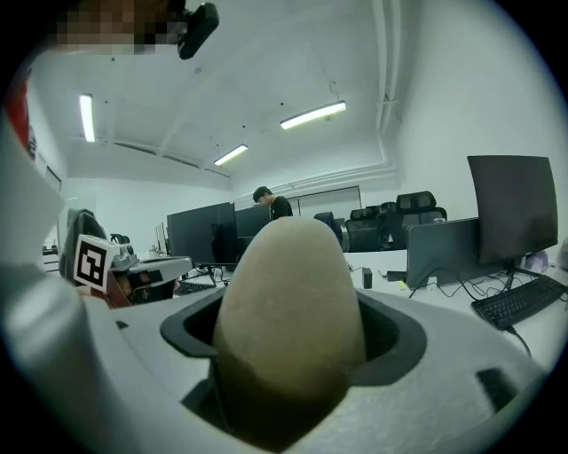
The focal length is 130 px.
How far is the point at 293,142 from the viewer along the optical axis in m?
3.526

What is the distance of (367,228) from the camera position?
6.239 ft

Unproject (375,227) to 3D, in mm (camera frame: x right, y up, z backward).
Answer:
(1420, -52, -1857)

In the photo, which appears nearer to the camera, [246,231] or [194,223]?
[194,223]

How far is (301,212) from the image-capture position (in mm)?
4161

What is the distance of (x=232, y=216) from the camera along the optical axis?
0.719 meters

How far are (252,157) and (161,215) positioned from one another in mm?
3390

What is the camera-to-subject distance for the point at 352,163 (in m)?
2.970

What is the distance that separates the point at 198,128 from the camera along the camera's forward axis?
2.441 m

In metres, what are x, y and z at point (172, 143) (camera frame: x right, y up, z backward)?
(-3.032, 2.192, -2.647)

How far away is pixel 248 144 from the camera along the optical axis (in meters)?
3.517

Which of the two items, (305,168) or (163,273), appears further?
(305,168)

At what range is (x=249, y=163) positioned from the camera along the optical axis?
461.3 cm

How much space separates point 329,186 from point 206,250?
3538 millimetres

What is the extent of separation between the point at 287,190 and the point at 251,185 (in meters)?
1.474

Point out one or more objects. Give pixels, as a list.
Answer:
- glasses case (288, 301)

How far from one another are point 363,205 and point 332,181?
1.043m

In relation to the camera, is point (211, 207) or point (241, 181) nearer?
point (211, 207)
